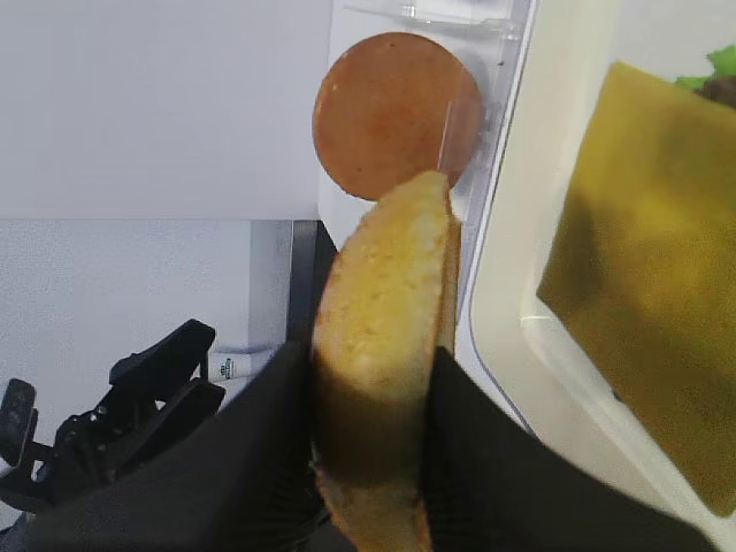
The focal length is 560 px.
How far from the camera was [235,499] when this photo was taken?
0.062m

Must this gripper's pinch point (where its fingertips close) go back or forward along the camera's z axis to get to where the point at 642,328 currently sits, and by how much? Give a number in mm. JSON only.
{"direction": "forward", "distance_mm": 30}

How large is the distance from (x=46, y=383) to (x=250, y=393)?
1.553m

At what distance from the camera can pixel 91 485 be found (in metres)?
0.347

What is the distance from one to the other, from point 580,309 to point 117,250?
1.335m

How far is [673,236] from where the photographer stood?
142mm

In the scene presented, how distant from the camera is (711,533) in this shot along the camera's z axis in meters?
0.186

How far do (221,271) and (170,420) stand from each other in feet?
3.692

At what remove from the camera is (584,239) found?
176 millimetres

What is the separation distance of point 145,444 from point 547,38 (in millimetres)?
309

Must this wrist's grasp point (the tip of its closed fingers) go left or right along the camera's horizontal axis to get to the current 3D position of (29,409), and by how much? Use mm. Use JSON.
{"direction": "left", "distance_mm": 229}

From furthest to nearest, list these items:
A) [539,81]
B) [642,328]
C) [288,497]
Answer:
[539,81]
[642,328]
[288,497]

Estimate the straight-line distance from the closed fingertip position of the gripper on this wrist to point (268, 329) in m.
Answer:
1.047

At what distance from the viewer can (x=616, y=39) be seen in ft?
0.729

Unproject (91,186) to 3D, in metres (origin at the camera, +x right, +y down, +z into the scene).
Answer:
(-0.348, -0.090, 0.704)

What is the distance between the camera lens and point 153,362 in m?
0.396

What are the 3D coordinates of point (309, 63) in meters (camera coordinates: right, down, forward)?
(-0.079, -0.254, 0.733)

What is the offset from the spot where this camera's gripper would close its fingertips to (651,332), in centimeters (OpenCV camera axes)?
(7.5, -0.5, 2.8)

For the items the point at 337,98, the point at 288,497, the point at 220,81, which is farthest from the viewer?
the point at 220,81

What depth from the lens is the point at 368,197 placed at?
1.072 feet

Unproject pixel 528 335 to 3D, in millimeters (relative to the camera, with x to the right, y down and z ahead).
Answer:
(80, 39, 287)

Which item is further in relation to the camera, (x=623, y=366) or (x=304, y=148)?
(x=304, y=148)

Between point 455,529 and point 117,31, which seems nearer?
point 455,529

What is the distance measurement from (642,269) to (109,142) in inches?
26.93

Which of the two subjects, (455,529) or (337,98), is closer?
(455,529)

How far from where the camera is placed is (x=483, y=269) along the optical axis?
285mm

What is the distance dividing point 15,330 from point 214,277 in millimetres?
465
